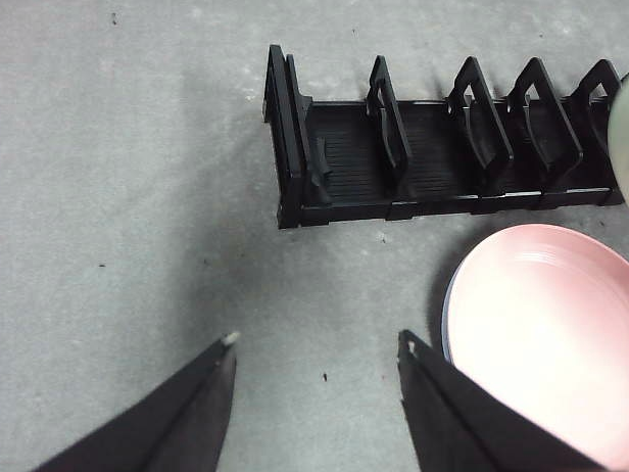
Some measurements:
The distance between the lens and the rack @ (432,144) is 423 millimeters.
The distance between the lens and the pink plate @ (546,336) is 368 millimeters.
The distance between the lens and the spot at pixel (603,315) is 383 millimeters.
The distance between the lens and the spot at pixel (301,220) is 373 millimeters.
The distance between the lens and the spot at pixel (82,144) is 380 millimeters.
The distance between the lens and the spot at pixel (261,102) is 426 millimeters.
